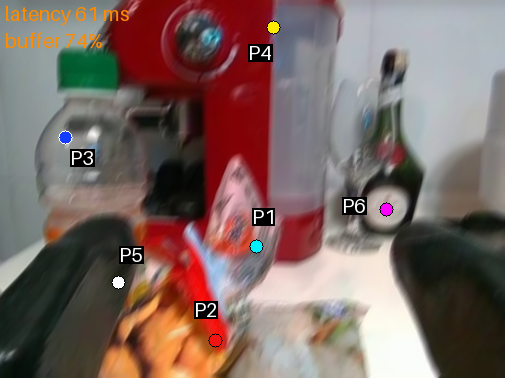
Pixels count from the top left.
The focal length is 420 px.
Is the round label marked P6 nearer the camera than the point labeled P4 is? no
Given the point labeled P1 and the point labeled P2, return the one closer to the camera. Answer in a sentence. The point labeled P2 is in front.
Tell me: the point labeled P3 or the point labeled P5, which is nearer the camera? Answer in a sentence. The point labeled P5 is nearer the lens.
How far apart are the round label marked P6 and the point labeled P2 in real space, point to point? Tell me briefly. Estimated: 17.4 inches.
